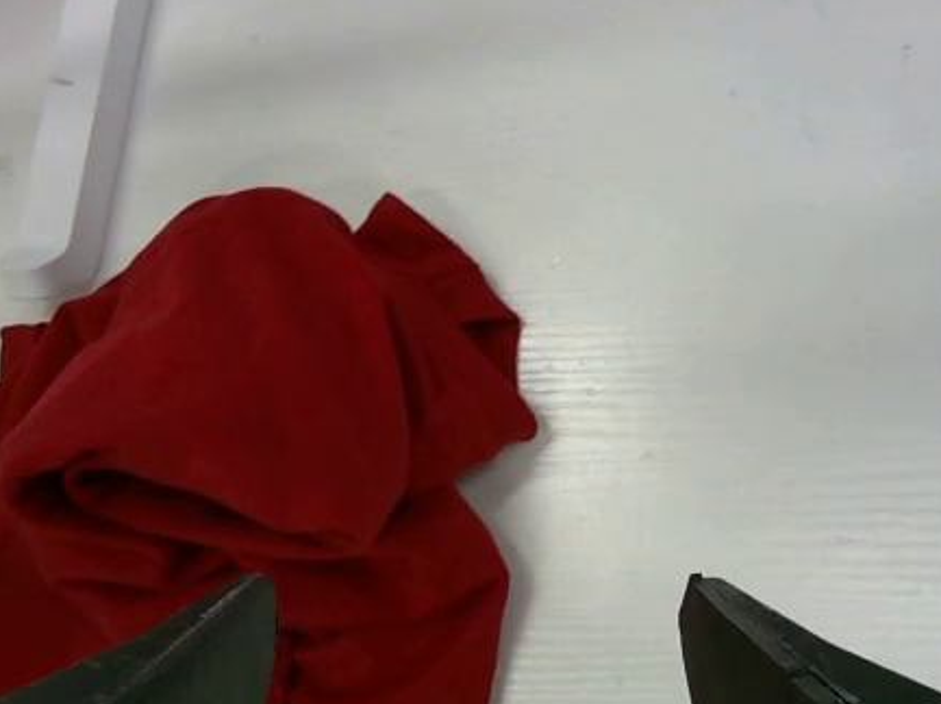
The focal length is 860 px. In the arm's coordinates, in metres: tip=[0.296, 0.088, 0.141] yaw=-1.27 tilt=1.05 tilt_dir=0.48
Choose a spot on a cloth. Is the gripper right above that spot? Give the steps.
Cloth: at (272, 400)
Spot straight below the gripper: (608, 605)
Error right in the image ≈ -0.084 m
Error up in the image ≈ 0.059 m
Image right, in the arm's axes = (cos(yaw), sin(yaw)) = (cos(-1.27), sin(-1.27)) = (0.296, -0.955)
Image up, in the arm's axes = (-sin(yaw), cos(yaw)) = (0.955, 0.296)
Move = error right × image right + error up × image up = -0.084 × (0.296, -0.955) + 0.059 × (0.955, 0.296) = (0.031, 0.098) m
New position = tip + move = (0.296, 0.088) + (0.031, 0.098) = (0.327, 0.186) m
Distance to move = √(0.031² + 0.098²) = 0.103 m
Lined up (within 0.02 m)? 0.103 ≥ 0.02, so no
